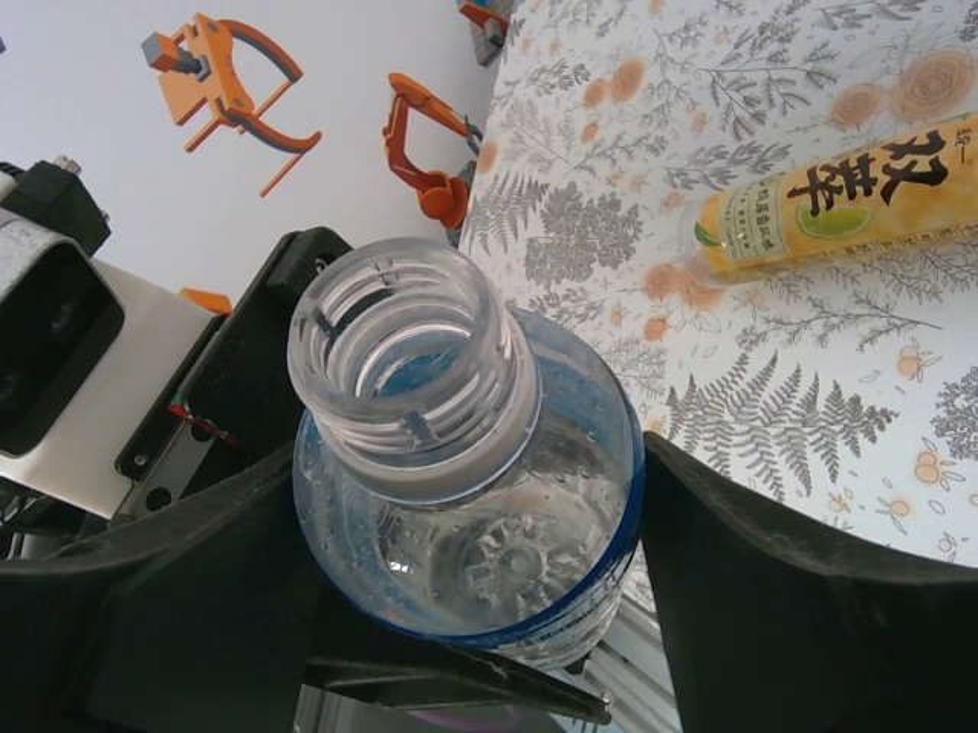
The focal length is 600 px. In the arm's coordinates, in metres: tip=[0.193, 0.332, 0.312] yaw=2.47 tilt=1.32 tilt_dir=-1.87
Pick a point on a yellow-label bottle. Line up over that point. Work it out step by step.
Yellow-label bottle: pixel (905, 191)
Spot straight below the gripper: (945, 486)
Error right in the image ≈ 0.026 m (measured in the arm's xy plane; from this camera angle, the point appears left of the landing spot)
Error up in the image ≈ 0.141 m
Image right, in the arm's axes = (cos(yaw), sin(yaw)) = (cos(2.47), sin(2.47)) = (-0.783, 0.622)
Image up, in the arm's axes = (-sin(yaw), cos(yaw)) = (-0.622, -0.783)
Move = error right × image right + error up × image up = 0.026 × (-0.783, 0.622) + 0.141 × (-0.622, -0.783) = (-0.108, -0.094) m
New position = tip + move = (0.193, 0.332) + (-0.108, -0.094) = (0.085, 0.238) m
Length of the move = √((-0.108)² + (-0.094)²) = 0.143 m
Lined up before the move (within 0.02 m)? 0.143 ≥ 0.02, so no
